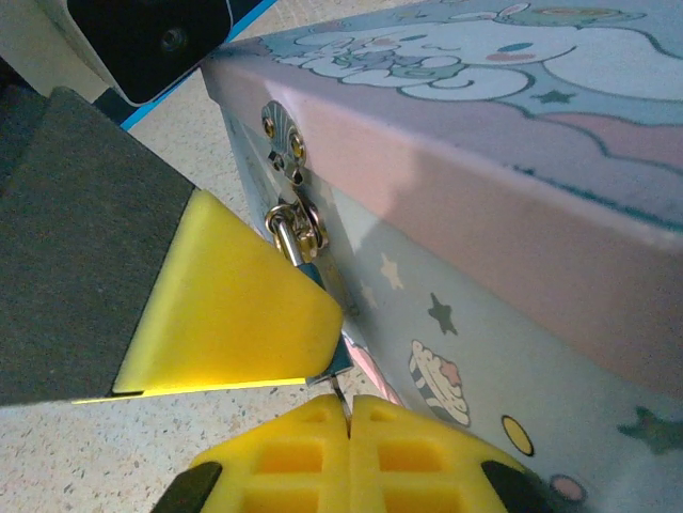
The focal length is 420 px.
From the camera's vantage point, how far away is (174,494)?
57mm

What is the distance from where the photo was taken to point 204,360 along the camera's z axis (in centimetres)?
6.2

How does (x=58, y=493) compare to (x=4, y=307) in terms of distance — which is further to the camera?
(x=58, y=493)

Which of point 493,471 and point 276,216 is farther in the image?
point 276,216

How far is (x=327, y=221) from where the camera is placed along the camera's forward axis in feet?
0.324

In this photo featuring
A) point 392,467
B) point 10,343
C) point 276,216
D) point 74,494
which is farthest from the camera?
point 74,494

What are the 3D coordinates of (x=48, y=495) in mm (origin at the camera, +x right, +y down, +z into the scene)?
(-155, 123, 217)

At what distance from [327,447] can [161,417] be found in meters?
0.176

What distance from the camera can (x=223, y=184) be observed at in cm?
32.1

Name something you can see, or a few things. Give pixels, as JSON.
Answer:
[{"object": "padlock", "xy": [306, 269]}, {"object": "slim key", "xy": [336, 387]}]

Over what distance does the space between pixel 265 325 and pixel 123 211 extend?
2.7 cm

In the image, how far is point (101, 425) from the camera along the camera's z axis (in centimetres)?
22.9

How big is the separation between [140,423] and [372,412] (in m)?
0.184

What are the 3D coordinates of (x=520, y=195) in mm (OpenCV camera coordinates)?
(20, -7, 46)

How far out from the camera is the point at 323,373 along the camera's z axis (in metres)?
0.081

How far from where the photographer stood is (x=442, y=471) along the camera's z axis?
0.208 feet

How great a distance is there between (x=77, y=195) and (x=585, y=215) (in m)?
0.064

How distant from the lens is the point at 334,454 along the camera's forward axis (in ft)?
0.216
